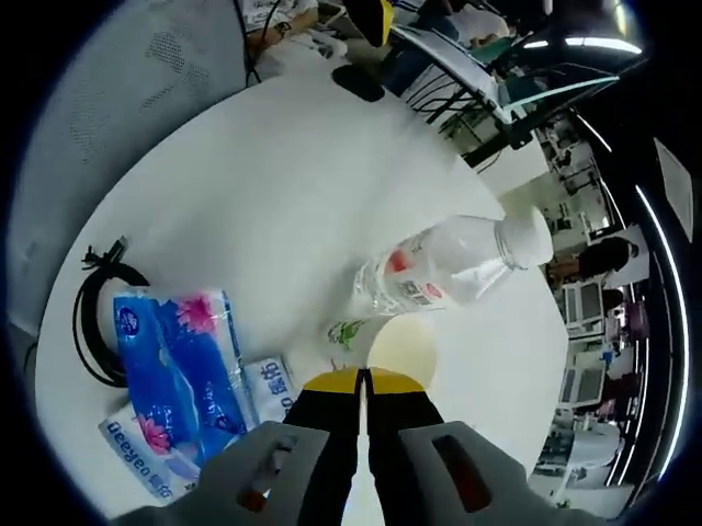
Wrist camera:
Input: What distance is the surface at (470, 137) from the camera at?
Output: 84.5 in
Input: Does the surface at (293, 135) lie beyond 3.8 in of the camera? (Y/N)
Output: Y
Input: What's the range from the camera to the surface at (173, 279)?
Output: 5.9 in
